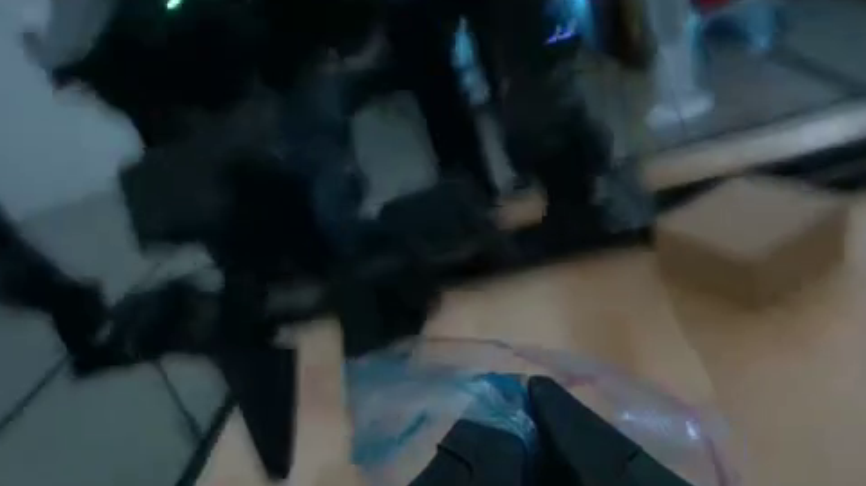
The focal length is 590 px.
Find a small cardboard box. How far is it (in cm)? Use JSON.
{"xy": [757, 236], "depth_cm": 44.5}
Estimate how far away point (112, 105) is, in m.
0.23
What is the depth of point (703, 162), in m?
0.66
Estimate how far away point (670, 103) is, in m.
2.89
